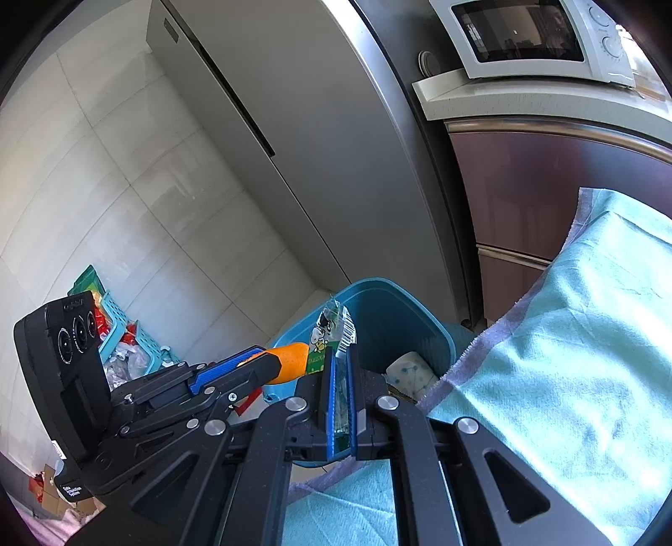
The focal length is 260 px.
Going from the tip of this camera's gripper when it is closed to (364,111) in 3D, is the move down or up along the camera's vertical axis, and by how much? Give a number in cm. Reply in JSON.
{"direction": "up", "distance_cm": 37.5}

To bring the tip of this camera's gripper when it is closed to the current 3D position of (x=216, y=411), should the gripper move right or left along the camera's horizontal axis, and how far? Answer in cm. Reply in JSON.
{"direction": "left", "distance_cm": 6.6}

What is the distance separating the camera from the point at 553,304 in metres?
0.130

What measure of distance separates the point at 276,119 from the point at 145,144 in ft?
2.484

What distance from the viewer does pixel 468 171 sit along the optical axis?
1.470ft

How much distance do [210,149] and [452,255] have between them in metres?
1.117

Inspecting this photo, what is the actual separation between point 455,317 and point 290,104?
75.1 cm

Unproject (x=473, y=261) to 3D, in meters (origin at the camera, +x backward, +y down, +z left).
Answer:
(-0.664, -0.084, -0.389)

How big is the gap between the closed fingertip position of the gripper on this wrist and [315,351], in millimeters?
17

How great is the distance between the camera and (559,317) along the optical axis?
0.119 meters

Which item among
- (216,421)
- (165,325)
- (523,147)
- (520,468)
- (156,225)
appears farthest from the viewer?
(165,325)

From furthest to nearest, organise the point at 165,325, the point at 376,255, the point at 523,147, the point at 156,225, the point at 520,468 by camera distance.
the point at 165,325 > the point at 156,225 > the point at 376,255 > the point at 523,147 > the point at 520,468

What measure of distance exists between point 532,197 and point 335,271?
0.873 meters

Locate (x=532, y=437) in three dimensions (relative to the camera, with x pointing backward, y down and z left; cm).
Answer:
(-9.0, 7.6, -10.2)

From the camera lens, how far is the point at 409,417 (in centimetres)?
7.1

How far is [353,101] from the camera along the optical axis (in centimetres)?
39.2

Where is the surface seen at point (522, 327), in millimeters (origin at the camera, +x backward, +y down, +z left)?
(-143, 25, -126)

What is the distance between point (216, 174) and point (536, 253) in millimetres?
1266

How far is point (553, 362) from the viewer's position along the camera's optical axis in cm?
10.8

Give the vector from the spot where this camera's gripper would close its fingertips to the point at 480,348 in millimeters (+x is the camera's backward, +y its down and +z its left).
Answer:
(-26, 3, -97)

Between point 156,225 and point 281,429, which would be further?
point 156,225

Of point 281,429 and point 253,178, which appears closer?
point 281,429

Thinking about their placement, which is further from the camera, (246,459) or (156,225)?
(156,225)

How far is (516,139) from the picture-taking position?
312mm

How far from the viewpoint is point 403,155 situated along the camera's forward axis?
432mm

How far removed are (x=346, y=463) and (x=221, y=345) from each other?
1330 millimetres

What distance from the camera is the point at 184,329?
1.145 m
